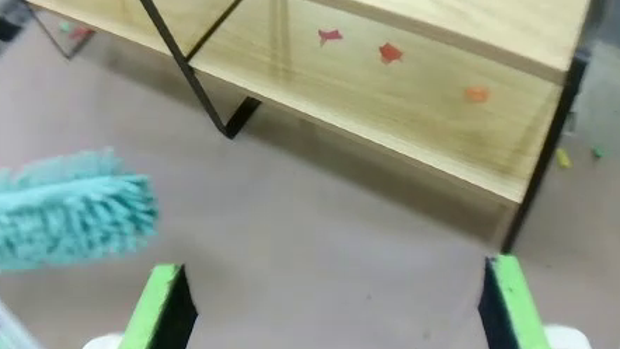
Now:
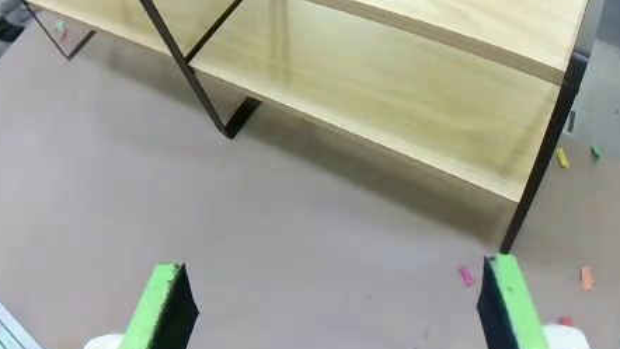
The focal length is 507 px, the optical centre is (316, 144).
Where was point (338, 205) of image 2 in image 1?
[338, 206]
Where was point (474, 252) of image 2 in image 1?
[475, 253]
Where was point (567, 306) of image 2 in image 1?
[568, 307]
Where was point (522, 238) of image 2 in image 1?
[523, 239]
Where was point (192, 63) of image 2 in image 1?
[192, 63]
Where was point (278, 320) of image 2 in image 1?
[278, 321]
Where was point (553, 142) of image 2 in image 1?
[553, 142]
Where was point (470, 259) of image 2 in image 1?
[471, 260]
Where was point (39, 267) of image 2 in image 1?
[39, 267]
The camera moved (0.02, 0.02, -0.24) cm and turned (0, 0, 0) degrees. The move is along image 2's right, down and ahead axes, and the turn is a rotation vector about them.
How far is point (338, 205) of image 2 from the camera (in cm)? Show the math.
In image 1: (338, 206)
Lens distortion: small
Corrected for the turn = (338, 206) rotated by (0, 0, 0) degrees = (338, 206)
Parallax in y = 206 − 205 = 1 px, too small to triangulate
Depth by eye ≈ 62.7 cm
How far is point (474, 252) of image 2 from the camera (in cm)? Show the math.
In image 1: (475, 253)
Lens distortion: too large to triangulate
Depth by eye ≈ 56.4 cm
